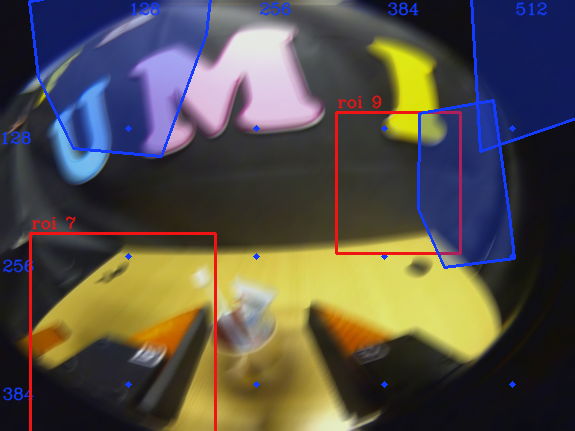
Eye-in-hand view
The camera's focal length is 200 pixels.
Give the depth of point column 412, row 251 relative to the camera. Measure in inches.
17.0
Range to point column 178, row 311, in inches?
12.0
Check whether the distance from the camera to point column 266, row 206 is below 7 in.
no
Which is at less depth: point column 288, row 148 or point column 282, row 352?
point column 282, row 352
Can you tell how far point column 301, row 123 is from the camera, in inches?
12.9
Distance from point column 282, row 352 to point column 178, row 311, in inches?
9.3
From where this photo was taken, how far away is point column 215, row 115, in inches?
11.9
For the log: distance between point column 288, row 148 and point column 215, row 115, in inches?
6.3
